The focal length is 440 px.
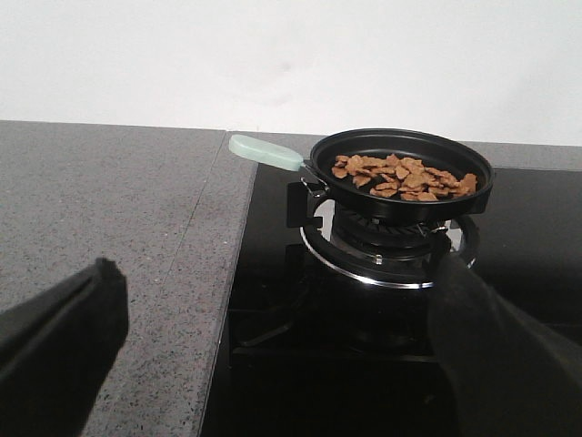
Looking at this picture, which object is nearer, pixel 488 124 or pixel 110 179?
pixel 110 179

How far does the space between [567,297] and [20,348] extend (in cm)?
43.3

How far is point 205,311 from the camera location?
0.365 meters

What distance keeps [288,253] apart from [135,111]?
398 millimetres

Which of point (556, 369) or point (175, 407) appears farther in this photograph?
point (175, 407)

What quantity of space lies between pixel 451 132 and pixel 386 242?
1.188ft

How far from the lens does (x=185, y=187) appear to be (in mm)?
541

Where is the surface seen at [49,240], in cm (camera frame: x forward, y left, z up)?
(44.0, 23.7, -4.1)

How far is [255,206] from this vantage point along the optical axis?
0.507 metres

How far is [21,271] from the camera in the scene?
39.9 cm

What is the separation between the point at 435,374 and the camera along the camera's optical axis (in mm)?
316

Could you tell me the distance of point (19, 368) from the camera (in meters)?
0.065

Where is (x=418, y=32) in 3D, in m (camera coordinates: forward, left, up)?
(0.620, -0.175, 0.229)

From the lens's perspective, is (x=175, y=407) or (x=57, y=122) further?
(x=57, y=122)

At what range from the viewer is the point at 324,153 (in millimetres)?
447

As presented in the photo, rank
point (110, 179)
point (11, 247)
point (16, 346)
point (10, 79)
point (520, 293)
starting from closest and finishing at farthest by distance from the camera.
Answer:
point (16, 346)
point (520, 293)
point (11, 247)
point (110, 179)
point (10, 79)

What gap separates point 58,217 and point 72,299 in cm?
44.6

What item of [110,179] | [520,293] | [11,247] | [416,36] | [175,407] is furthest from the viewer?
[416,36]

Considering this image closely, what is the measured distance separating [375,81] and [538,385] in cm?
62.5

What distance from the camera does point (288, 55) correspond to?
0.640 meters

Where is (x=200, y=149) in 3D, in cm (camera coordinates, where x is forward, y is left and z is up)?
(63.7, 13.0, 6.9)

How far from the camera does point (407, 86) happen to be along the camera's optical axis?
0.660 m

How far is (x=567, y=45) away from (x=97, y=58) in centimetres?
66.4
